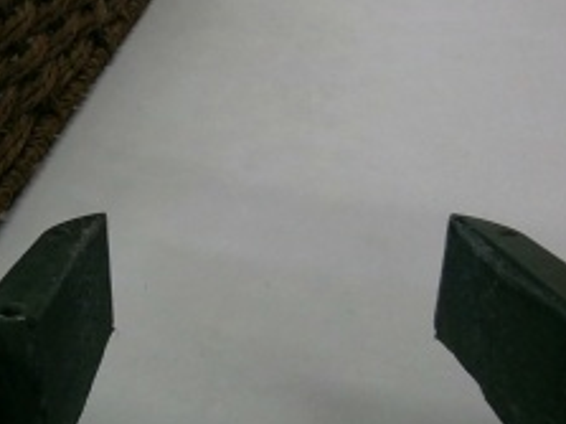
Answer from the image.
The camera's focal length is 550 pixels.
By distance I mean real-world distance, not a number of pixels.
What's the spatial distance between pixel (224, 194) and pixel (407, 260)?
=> 2.3 inches
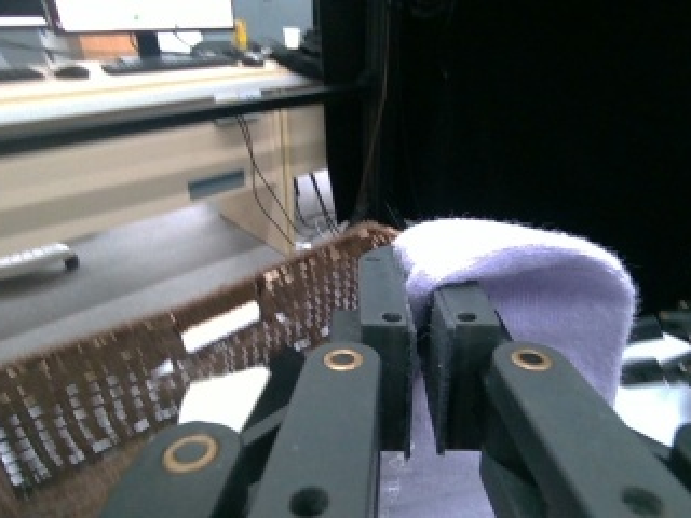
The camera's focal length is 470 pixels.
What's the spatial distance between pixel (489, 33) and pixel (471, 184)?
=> 18.8 inches
